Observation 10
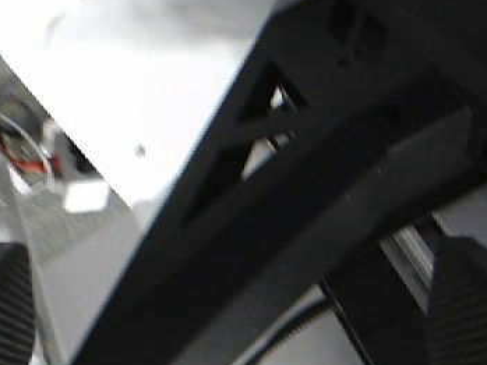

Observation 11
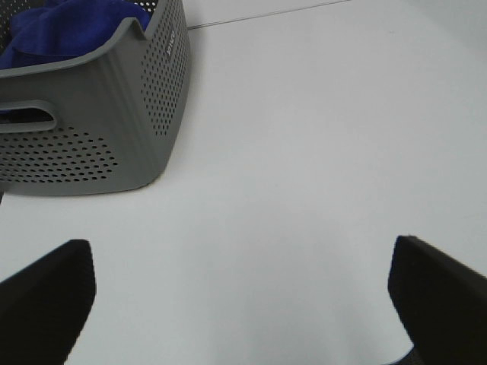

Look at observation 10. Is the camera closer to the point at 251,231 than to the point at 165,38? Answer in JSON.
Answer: {"result": true}
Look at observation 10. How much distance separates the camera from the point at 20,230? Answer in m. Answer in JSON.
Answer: {"result_m": 1.126}
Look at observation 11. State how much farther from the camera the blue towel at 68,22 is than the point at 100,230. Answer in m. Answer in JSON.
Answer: {"result_m": 0.121}
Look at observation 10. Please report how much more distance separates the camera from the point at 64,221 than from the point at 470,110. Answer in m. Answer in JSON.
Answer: {"result_m": 1.115}
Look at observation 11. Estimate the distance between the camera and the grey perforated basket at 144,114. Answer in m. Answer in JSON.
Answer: {"result_m": 0.394}
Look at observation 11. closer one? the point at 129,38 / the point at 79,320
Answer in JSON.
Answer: {"result": "point at 79,320"}
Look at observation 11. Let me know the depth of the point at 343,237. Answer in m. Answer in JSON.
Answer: {"result_m": 0.393}
